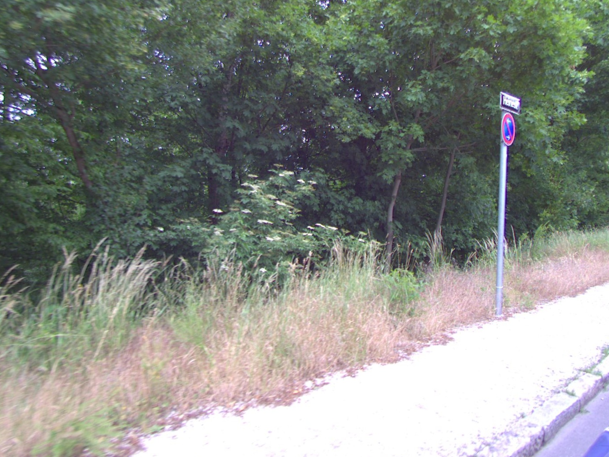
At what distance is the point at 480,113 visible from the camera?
1059 centimetres

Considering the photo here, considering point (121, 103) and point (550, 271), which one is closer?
point (121, 103)

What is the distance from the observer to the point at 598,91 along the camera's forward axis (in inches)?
688

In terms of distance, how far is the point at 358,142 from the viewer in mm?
12599

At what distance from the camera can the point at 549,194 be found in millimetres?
19593

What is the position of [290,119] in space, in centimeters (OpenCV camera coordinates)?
(-33, -231, 957)

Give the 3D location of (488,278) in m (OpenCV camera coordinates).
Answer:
(2.90, 0.75, 7.32)

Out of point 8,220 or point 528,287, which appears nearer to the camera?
point 8,220

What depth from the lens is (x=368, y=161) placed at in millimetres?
12495

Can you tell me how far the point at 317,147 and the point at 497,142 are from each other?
14.3ft

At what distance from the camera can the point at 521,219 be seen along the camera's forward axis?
71.7 ft

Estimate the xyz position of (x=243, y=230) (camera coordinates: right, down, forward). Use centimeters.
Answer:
(-108, 3, 769)

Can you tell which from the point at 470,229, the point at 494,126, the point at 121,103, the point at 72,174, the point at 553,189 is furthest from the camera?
the point at 553,189

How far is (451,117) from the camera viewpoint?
11.6 meters

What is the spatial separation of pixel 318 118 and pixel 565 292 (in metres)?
5.52

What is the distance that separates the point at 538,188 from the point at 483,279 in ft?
58.7

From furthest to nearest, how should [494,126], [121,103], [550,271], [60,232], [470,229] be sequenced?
[470,229]
[494,126]
[550,271]
[60,232]
[121,103]

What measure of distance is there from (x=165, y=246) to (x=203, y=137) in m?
3.32

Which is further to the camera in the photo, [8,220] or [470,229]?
[470,229]

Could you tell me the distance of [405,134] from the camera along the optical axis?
10.9 metres

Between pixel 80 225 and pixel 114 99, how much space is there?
17.3m

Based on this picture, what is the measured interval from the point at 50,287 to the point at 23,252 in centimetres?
78

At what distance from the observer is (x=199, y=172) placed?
34.4ft
